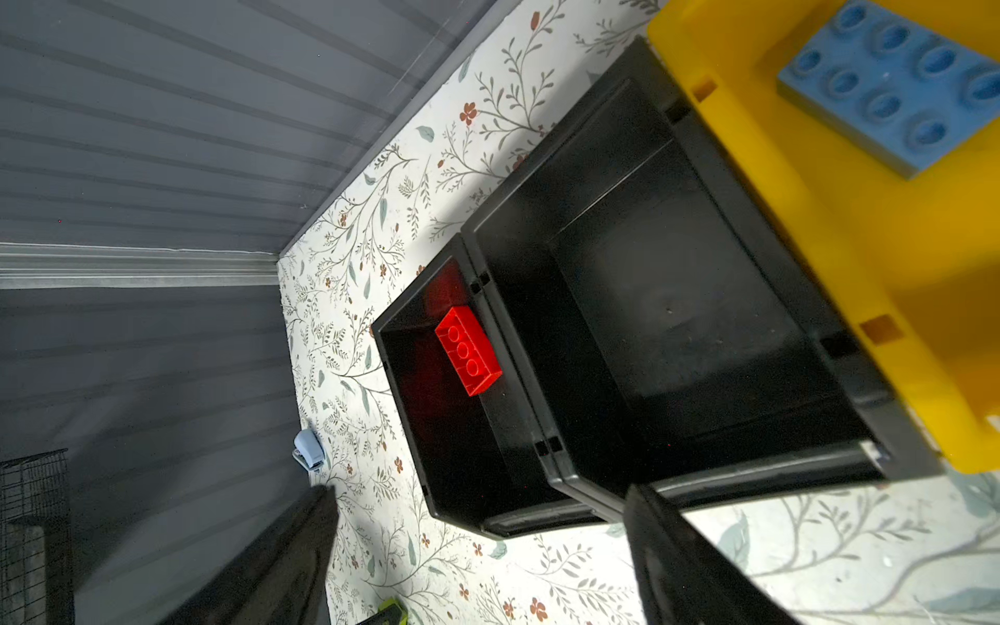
You point straight at the yellow bin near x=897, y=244 after moving 17 centimetres to the right and 5 centimetres up.
Centering the tool tip on the red lego calls for a sideways translation of 2 centimetres to the left.
In this image, the depth of the yellow bin is roughly 14 centimetres.
The forward distance from the fingertips along the gripper's pointing direction to the red lego is 19 centimetres.
